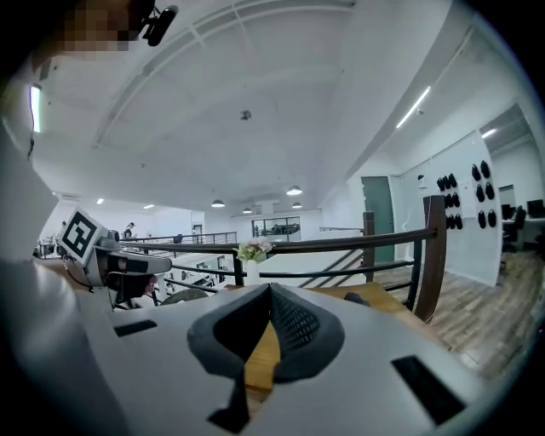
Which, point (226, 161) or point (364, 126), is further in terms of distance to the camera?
point (226, 161)

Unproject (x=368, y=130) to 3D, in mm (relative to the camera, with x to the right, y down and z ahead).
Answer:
(1265, -1177, 1242)

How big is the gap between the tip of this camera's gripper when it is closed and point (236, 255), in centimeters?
87.0

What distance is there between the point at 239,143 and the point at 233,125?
2.088 ft

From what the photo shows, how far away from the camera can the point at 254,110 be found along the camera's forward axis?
2.173 meters

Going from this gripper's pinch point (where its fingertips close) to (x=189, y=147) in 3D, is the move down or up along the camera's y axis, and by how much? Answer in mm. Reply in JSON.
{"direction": "up", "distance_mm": 2042}

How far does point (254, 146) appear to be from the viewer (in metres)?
3.316

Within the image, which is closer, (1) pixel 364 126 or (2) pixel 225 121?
(1) pixel 364 126

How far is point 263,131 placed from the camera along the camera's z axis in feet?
9.188

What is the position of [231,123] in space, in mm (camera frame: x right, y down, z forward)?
(-919, -2191, 2441)

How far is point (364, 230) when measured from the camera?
197.0 centimetres

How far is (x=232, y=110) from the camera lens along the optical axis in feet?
6.828

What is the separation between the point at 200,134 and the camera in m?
2.566

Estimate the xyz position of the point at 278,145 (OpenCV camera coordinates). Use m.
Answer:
(0.178, -2.135, 3.335)

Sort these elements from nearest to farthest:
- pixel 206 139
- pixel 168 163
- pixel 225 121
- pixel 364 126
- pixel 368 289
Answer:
pixel 368 289
pixel 364 126
pixel 225 121
pixel 206 139
pixel 168 163

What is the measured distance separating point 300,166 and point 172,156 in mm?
4244

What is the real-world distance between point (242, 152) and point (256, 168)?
94.9 cm

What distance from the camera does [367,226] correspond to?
1.863 meters

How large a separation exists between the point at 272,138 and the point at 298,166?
1.710 m

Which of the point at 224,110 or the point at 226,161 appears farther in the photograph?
the point at 226,161

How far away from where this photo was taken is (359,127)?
1.411 metres

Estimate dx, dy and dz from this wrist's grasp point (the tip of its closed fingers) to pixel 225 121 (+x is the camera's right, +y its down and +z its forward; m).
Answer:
(-1.019, -2.243, 2.226)

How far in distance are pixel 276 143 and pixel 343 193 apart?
7.828 ft

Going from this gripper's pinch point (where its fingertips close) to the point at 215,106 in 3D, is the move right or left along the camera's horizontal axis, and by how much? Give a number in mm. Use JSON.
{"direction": "left", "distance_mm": 1081}

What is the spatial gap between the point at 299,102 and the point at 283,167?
98.38 inches

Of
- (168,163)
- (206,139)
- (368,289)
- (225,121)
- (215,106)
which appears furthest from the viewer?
(168,163)

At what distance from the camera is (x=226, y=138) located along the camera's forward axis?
112.73 inches
